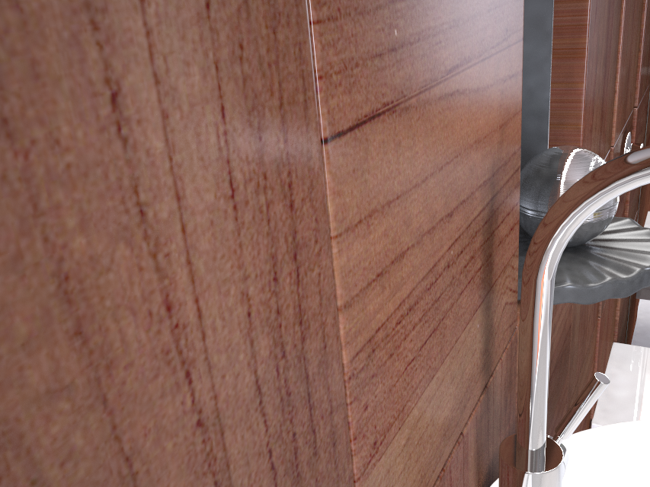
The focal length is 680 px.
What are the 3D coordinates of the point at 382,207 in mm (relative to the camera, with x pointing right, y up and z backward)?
(26, 16, -303)

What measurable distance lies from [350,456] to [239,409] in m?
0.10

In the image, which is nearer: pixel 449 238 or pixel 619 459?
pixel 449 238

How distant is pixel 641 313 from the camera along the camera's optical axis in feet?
5.89

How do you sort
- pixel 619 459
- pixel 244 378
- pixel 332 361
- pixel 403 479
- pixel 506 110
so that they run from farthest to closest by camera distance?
1. pixel 619 459
2. pixel 506 110
3. pixel 403 479
4. pixel 332 361
5. pixel 244 378

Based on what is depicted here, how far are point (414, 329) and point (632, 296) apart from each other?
1635mm

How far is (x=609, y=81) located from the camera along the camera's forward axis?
0.99 meters

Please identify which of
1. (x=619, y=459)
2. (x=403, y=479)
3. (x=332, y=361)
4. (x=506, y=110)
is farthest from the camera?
(x=619, y=459)

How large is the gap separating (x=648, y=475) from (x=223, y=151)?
56 cm

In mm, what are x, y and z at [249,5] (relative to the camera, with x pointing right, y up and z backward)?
(-22, 71, -203)

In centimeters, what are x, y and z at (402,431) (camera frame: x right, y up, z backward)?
(4, -10, -36)

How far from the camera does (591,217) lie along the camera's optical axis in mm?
638

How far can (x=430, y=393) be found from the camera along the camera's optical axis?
15.5 inches

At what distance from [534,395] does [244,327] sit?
0.86ft

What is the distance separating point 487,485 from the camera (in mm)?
551

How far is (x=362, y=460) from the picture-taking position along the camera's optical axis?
1.03 ft

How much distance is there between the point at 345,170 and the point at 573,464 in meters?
0.42

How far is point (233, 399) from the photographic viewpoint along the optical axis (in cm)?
22

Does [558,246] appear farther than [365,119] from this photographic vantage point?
Yes

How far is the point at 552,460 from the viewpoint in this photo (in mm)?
434

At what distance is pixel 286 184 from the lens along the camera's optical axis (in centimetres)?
23

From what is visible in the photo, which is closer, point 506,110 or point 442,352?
point 442,352

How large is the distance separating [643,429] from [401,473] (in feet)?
1.05
